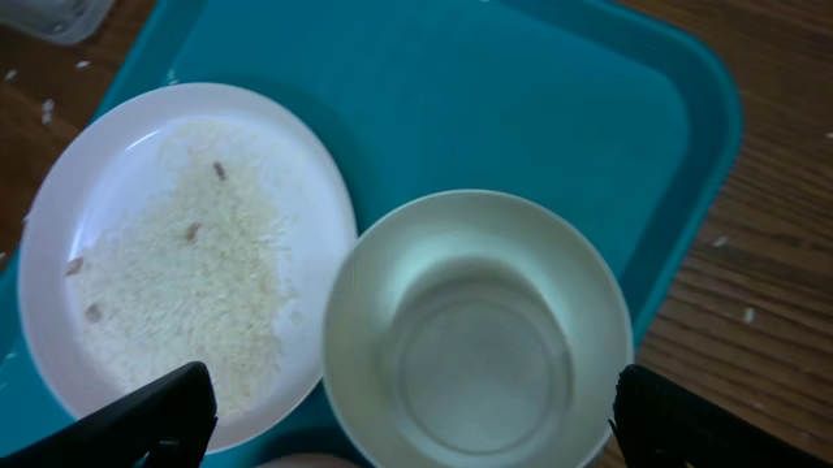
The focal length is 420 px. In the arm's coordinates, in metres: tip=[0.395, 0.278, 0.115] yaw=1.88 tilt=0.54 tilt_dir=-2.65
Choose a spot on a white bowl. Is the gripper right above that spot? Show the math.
White bowl: pixel (478, 349)
Where the gripper would land: (438, 326)
Error right in the picture: about 0.019 m
Error up in the picture: about -0.010 m
Picture right, in the arm's axes = (cos(yaw), sin(yaw)) = (cos(1.88), sin(1.88)) = (-0.304, 0.953)
Picture up, in the arm's axes = (-sin(yaw), cos(yaw)) = (-0.953, -0.304)
Move = error right * picture right + error up * picture up = 0.019 * (-0.304, 0.953) + (-0.010) * (-0.953, -0.304) = (0.004, 0.021) m
New position = tip + move = (0.395, 0.278) + (0.004, 0.021) = (0.399, 0.299) m
Length of the move = sqrt(0.004^2 + 0.021^2) = 0.021 m
Lined up (within 0.02 m)? 0.021 >= 0.02, so no
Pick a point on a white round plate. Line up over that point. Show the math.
White round plate: pixel (106, 177)
Where the gripper would land: (438, 326)
Error right in the picture: about -0.189 m
Error up in the picture: about 0.079 m
Picture right, in the arm's axes = (cos(yaw), sin(yaw)) = (cos(1.88), sin(1.88)) = (-0.304, 0.953)
Picture up, in the arm's axes = (-sin(yaw), cos(yaw)) = (-0.953, -0.304)
Move = error right * picture right + error up * picture up = -0.189 * (-0.304, 0.953) + 0.079 * (-0.953, -0.304) = (-0.018, -0.204) m
New position = tip + move = (0.395, 0.278) + (-0.018, -0.204) = (0.377, 0.074) m
Length of the move = sqrt((-0.018)^2 + (-0.204)^2) = 0.205 m
Lined up already (within 0.02 m)? 0.205 >= 0.02, so no
